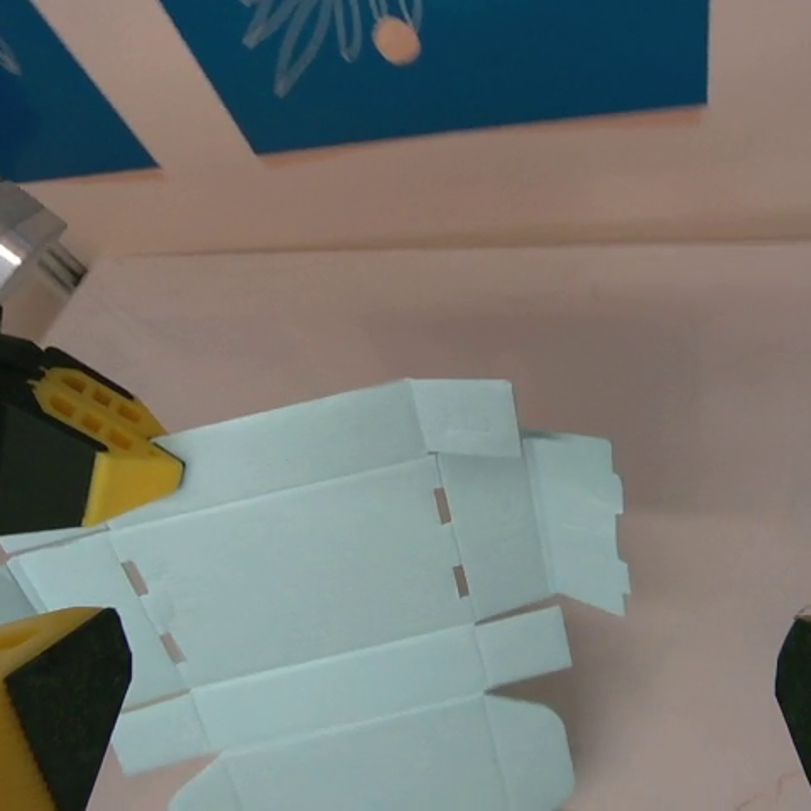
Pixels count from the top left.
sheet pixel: <328, 575>
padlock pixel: not found
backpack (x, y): not in view
